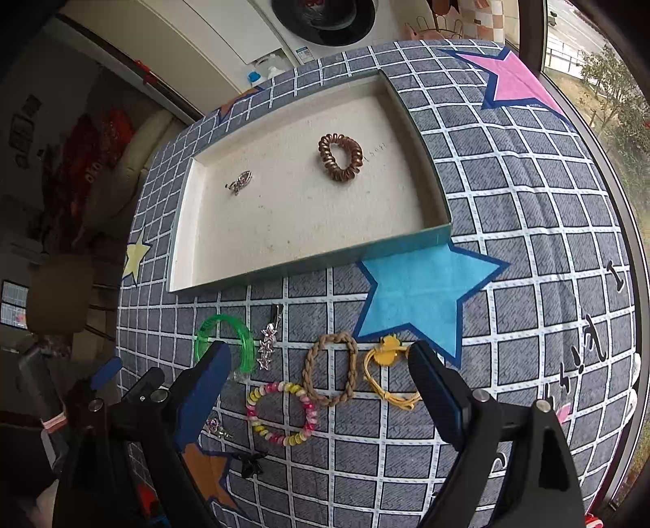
real distance point 301,435 to point 470,224	22.2 cm.
d_depth(point 222,254, point 301,435)	8.7 cm.
depth of point 164,202	37.5 cm.
greater camera distance (point 470,224, point 238,473)	Point 238,473.
point 309,379 depth (from camera)	19.4 cm.
